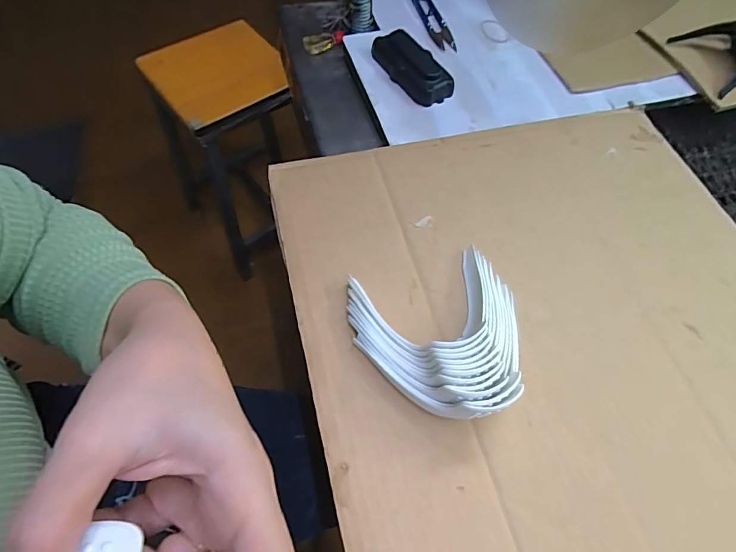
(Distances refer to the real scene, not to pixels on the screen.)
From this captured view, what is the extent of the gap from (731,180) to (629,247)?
31.7 cm

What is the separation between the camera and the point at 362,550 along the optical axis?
0.829 ft

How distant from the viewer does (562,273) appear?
0.35 m

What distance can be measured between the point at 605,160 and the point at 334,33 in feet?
1.20

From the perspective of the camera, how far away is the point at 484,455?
27.8 cm

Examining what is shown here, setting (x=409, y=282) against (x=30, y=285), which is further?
(x=409, y=282)

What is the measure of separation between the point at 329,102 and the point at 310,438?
0.38 metres

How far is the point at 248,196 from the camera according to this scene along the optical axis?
4.150 feet

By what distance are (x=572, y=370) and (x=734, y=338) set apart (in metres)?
0.13

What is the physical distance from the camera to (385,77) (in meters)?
0.51

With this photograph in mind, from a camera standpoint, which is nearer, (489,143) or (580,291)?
(580,291)

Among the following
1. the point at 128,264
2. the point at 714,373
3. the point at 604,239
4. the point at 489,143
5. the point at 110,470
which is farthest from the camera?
the point at 489,143

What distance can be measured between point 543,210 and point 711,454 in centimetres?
20.9

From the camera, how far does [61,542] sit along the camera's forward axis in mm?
136

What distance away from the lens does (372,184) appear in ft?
1.27

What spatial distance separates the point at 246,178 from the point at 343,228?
100.0cm

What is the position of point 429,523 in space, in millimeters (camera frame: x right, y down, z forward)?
(36, 146, 258)

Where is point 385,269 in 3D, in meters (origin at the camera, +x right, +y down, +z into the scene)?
(0.014, -0.005, 0.345)

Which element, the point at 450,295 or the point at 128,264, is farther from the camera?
the point at 450,295

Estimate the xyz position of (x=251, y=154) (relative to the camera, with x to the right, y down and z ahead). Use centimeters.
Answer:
(-37.1, -38.9, 140.3)

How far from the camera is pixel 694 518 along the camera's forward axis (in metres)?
0.26

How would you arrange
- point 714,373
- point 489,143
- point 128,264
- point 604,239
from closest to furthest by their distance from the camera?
point 128,264 < point 714,373 < point 604,239 < point 489,143

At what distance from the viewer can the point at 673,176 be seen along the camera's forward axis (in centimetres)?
40.7
